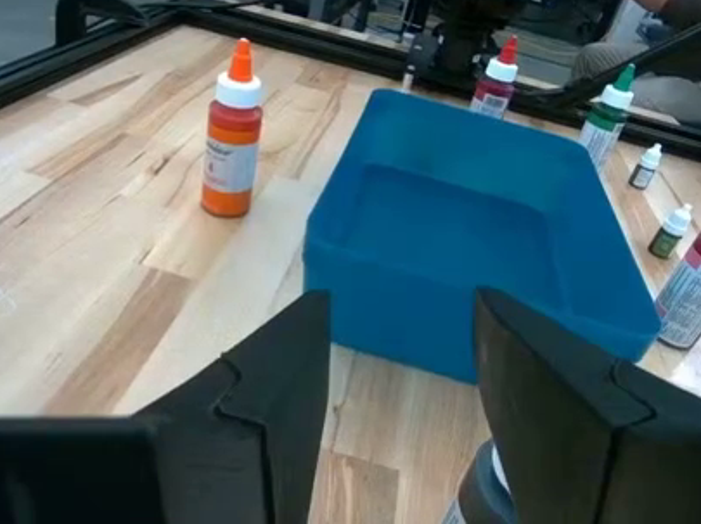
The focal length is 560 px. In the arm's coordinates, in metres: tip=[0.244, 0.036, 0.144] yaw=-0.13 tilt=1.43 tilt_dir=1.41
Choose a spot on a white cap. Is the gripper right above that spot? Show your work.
White cap: pixel (675, 223)
Going straight down, the gripper lands: below the image
Offset right in the image ≈ 0.285 m
Offset up in the image ≈ 0.325 m
Image right, in the arm's axes = (cos(yaw), sin(yaw)) = (cos(-0.13), sin(-0.13)) = (0.992, -0.130)
Image up, in the arm's axes = (-sin(yaw), cos(yaw)) = (0.130, 0.992)
Move = offset right × image right + offset up × image up = 0.285 × (0.992, -0.130) + 0.325 × (0.130, 0.992) = (0.325, 0.285) m
Target = tip + move = (0.244, 0.036) + (0.325, 0.285) = (0.569, 0.321) m
Distance to move = √(0.325² + 0.285²) = 0.432 m
Lined up (within 0.02 m)? 0.432 ≥ 0.02, so no
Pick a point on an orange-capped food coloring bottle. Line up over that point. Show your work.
Orange-capped food coloring bottle: pixel (234, 108)
Going straight down, the gripper lands: below the image
Offset right in the image ≈ -0.077 m
Offset up in the image ≈ 0.254 m
Image right, in the arm's axes = (cos(yaw), sin(yaw)) = (cos(-0.13), sin(-0.13)) = (0.992, -0.130)
Image up, in the arm's axes = (-sin(yaw), cos(yaw)) = (0.130, 0.992)
Move = offset right × image right + offset up × image up = -0.077 × (0.992, -0.130) + 0.254 × (0.130, 0.992) = (-0.043, 0.262) m
Target = tip + move = (0.244, 0.036) + (-0.043, 0.262) = (0.201, 0.298) m
Distance to move = √((-0.043)² + 0.262²) = 0.266 m
Lined up before moving (within 0.02 m)? 0.266 ≥ 0.02, so no
